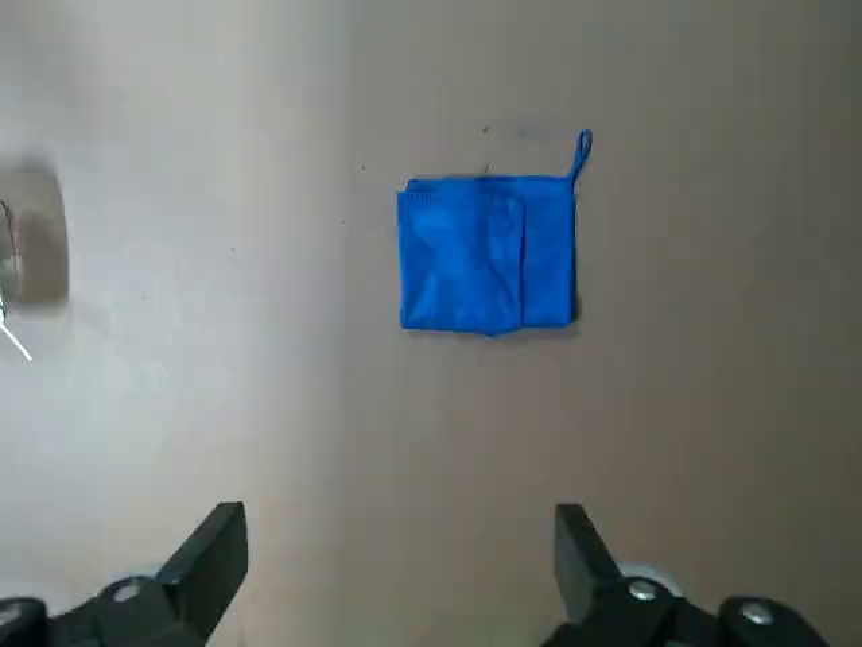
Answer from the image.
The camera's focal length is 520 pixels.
[INFO] claw tip to the small bright blue dishcloth distance: 376 millimeters.
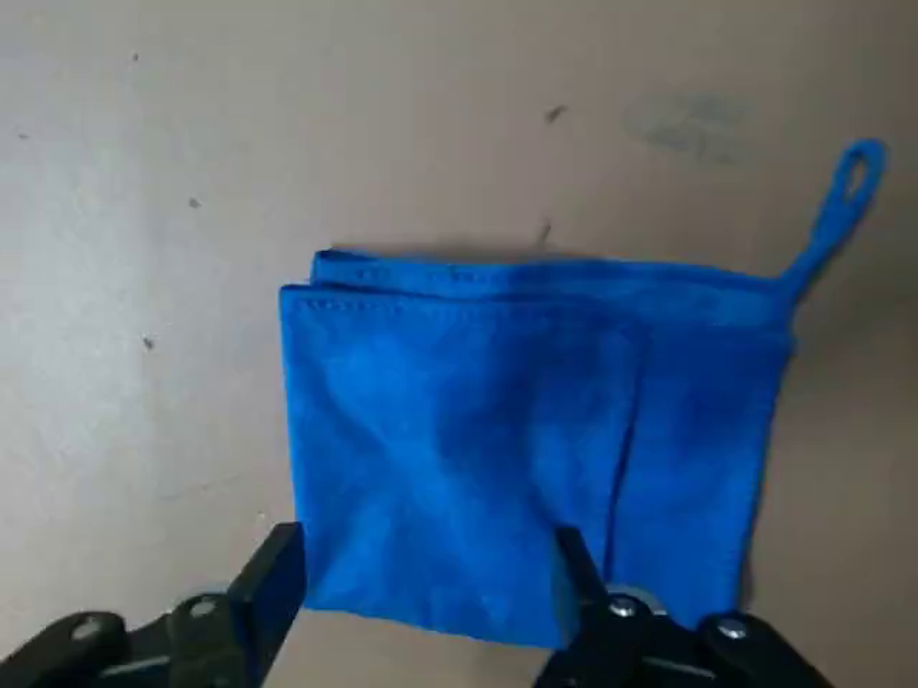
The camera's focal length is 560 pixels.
[INFO] claw tip to the small bright blue dishcloth distance: 47 millimeters.
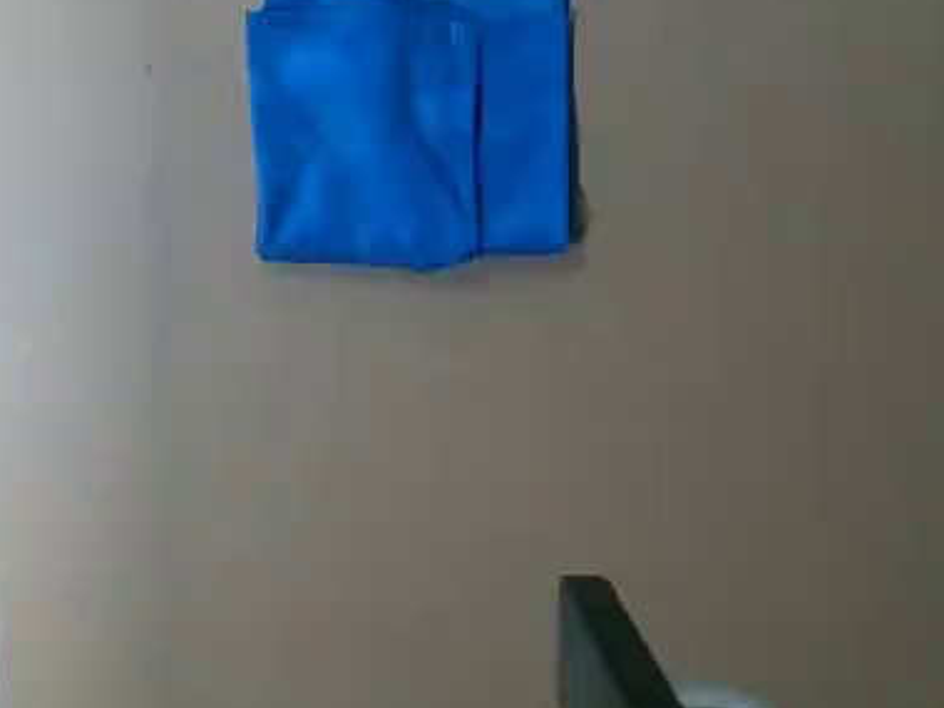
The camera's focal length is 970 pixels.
[INFO] claw tip to the small bright blue dishcloth distance: 373 millimeters.
